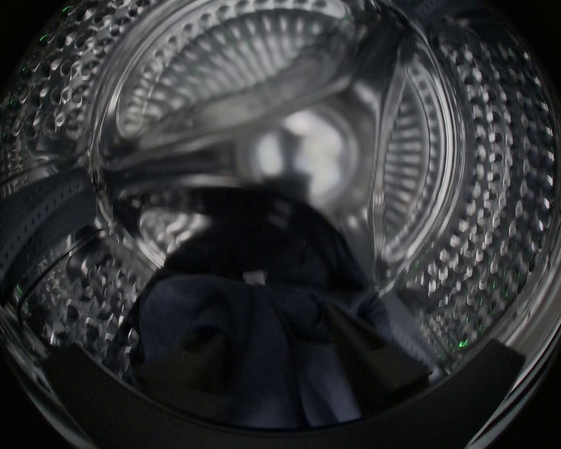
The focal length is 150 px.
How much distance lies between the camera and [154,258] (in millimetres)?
157
